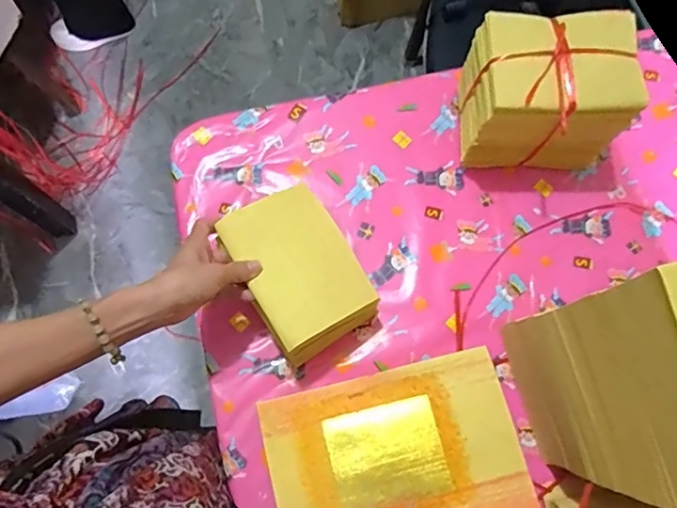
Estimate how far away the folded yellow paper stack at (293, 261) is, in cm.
56.4
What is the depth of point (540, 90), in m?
0.571
